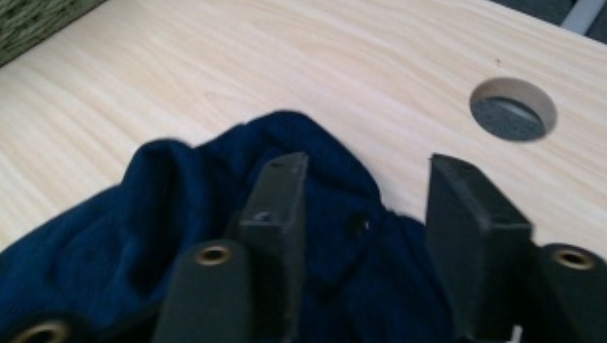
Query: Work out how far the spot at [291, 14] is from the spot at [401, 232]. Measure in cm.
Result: ~18.4 centimeters
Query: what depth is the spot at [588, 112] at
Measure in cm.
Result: ~23.3 centimeters
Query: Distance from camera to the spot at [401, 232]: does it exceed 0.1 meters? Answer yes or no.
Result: Yes
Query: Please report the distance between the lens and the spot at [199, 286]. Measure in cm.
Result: ~6.2 centimeters
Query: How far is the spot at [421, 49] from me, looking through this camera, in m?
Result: ~0.271 meters
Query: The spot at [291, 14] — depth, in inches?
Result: ~11.8 inches
